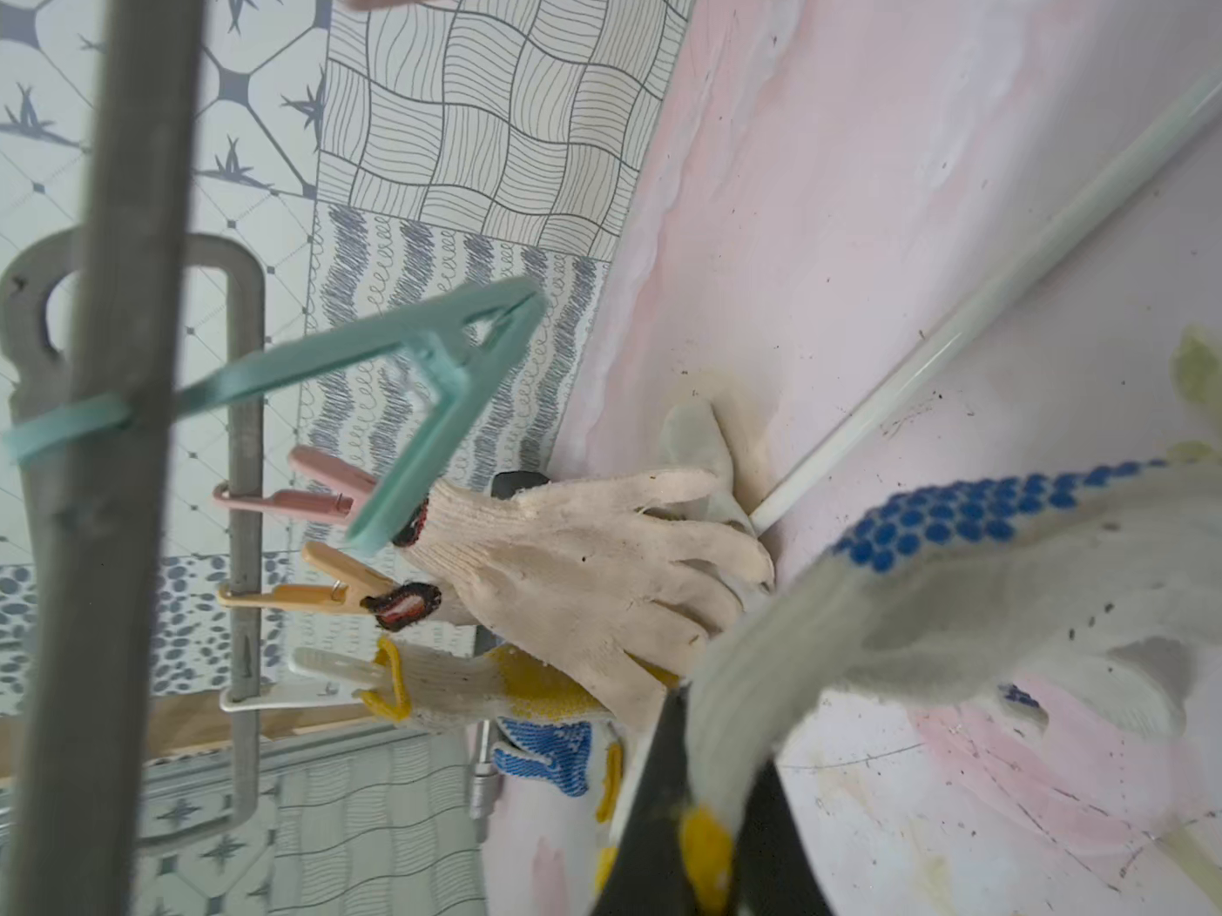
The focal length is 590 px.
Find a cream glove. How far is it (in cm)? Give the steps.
Pixel: (570, 571)
Edge pixels: (511, 642), (659, 470)
Apparent size = √((659 - 511)² + (642 - 470)²) = 227 px
Actual size ≈ 11.7 cm
Distance = focal length · actual size / apparent size = 590 · 11.7 / 227 = 30.4 cm
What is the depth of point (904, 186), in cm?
30.4
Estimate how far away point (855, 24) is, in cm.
34.0
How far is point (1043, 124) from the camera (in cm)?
24.6
